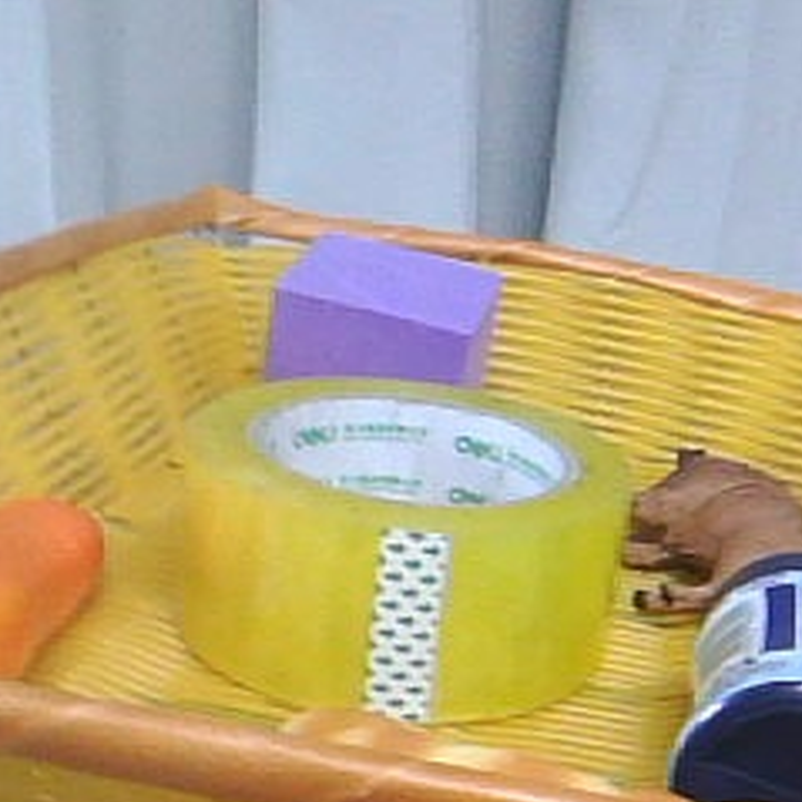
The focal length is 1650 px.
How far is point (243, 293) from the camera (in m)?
0.559
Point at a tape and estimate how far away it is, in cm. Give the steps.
Pixel: (401, 548)
Endpoints: (182, 550), (619, 550)
Apparent span = 619 − 182 = 437 px
Real span ≈ 10.1 cm
Depth = focal length × real span / apparent span = 1650 × 10.1 / 437 = 38.1 cm
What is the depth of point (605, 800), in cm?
21.7
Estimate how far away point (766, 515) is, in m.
0.463
